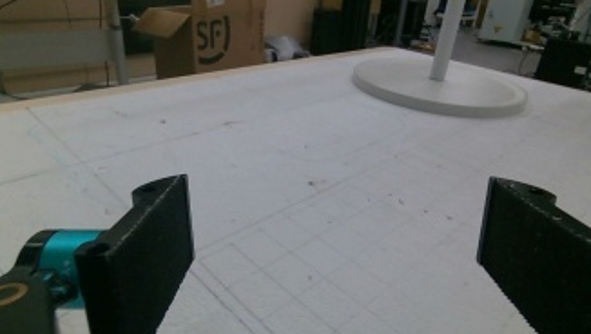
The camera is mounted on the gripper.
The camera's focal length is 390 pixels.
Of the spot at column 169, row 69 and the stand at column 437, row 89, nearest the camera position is the stand at column 437, row 89.
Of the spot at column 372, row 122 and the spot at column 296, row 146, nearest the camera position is the spot at column 296, row 146.
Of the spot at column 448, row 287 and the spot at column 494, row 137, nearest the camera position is the spot at column 448, row 287.
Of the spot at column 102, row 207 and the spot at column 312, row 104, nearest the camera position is the spot at column 102, row 207.
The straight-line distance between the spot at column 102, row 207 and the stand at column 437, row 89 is 39 centimeters.
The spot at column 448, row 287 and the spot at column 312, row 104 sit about 27 centimeters from each other.
